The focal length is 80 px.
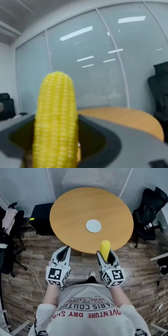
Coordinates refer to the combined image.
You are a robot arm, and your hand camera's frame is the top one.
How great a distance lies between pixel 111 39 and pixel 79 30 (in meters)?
0.55

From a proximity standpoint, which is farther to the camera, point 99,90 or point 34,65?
point 34,65

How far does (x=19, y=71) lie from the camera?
1.36 meters

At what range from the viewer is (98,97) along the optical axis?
114.7 centimetres

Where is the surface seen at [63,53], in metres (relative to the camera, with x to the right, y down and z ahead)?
(-0.333, -0.525, 1.207)

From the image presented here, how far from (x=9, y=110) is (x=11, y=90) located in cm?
54.1

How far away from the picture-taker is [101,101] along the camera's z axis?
1.14m

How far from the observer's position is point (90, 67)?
115.6 cm

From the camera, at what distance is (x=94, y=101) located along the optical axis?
1.16 meters

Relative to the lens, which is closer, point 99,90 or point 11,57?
point 99,90

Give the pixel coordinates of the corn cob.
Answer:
[54,133]

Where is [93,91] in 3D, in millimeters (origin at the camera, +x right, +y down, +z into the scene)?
(144, 106, 1157)

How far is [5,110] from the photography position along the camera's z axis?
38.96 inches

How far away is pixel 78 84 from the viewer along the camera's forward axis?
118.5 centimetres

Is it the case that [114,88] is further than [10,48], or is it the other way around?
[10,48]

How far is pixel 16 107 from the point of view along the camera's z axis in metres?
1.37

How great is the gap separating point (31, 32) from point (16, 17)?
1032mm

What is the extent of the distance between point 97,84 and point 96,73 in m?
0.16
